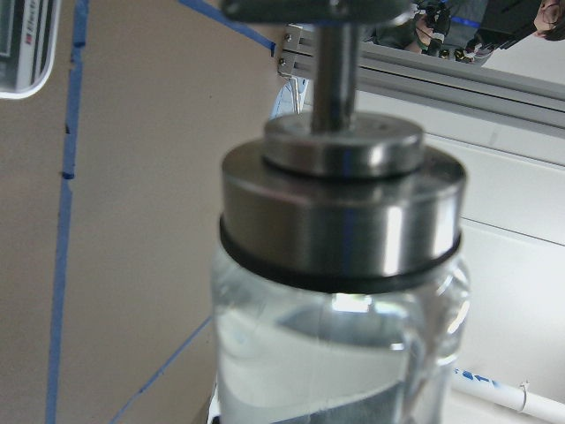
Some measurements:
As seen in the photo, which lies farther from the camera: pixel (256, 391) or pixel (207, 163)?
My answer is pixel (207, 163).
